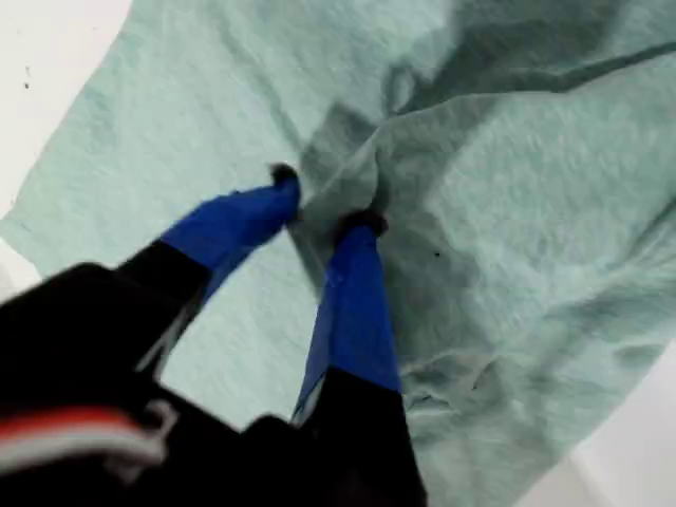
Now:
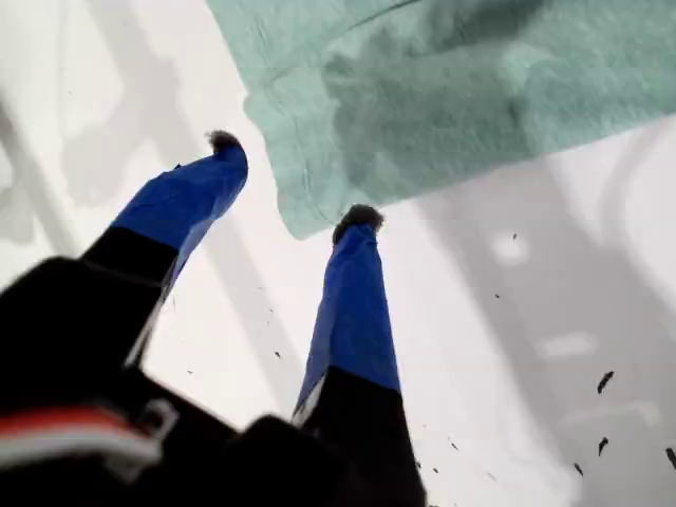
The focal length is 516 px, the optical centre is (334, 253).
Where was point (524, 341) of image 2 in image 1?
out of view
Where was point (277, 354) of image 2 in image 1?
out of view
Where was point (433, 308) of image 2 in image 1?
out of view
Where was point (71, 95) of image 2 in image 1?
out of view
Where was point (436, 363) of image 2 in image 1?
out of view
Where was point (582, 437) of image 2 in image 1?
out of view
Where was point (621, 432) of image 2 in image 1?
out of view
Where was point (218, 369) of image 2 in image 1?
out of view
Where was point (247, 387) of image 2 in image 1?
out of view
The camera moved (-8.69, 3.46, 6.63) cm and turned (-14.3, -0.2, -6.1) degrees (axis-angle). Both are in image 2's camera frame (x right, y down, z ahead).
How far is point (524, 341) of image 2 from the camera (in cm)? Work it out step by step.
In image 1: out of view, so can't triangulate
Depth by eye ~ 21.3 cm
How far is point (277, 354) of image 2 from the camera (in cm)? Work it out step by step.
In image 1: out of view, so can't triangulate
Depth by eye ~ 30.2 cm
